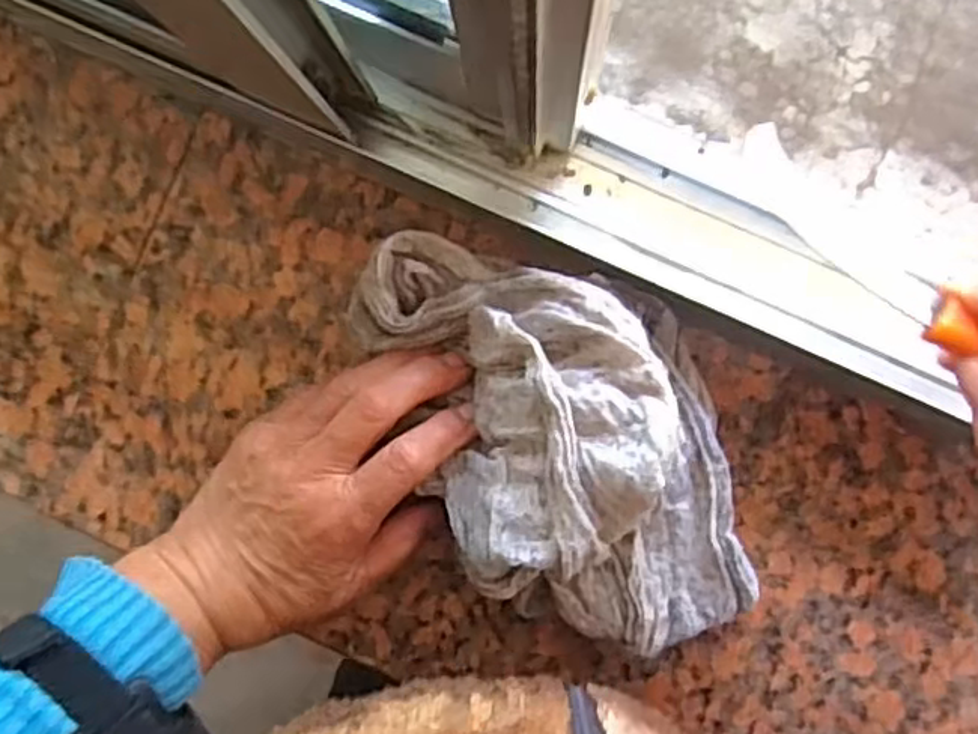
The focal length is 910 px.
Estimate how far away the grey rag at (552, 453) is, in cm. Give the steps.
Edges: (481, 255), (646, 658)
Real span ≈ 18.0 cm
Span in pixels = sqrt((646 - 481)^2 + (658 - 255)^2) = 435 px
Depth = focal length * real span / span in pixels = 910 * 18.0 / 435 = 37.7 cm
